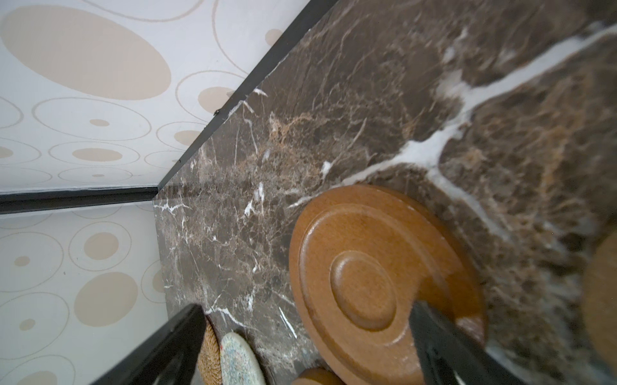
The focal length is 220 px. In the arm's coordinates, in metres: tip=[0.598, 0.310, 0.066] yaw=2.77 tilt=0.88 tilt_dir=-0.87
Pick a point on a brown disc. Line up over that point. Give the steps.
Brown disc: pixel (376, 255)
Going straight down, the gripper lands at: (358, 281)
Gap right in the picture ≈ 0.011 m
Gap up in the picture ≈ 0.017 m
Picture right, in the arm's axes = (cos(yaw), sin(yaw)) = (cos(2.77), sin(2.77)) = (-0.932, 0.363)
Picture up, in the arm's axes = (-sin(yaw), cos(yaw)) = (-0.363, -0.932)
Move = gap right * picture right + gap up * picture up = 0.011 * (-0.932, 0.363) + 0.017 * (-0.363, -0.932) = (-0.016, -0.012) m
Target = tip + move = (0.598, 0.310) + (-0.016, -0.012) = (0.582, 0.298) m
Length of the move = sqrt((-0.016)^2 + (-0.012)^2) = 0.02000 m
Lined up before the move (within 0.02 m)? 0.02000 >= 0.02, so no
